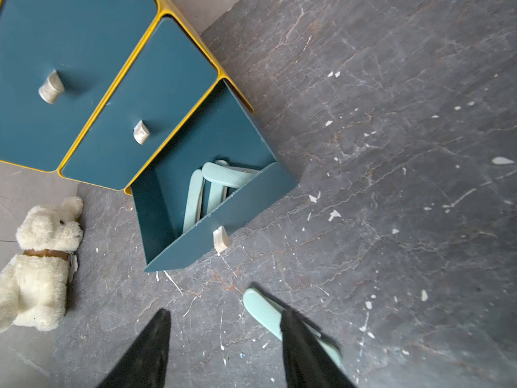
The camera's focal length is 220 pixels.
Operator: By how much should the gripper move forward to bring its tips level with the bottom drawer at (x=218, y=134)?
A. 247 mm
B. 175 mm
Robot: A
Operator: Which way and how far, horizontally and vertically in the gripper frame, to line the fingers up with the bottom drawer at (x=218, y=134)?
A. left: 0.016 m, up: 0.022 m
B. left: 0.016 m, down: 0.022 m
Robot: A
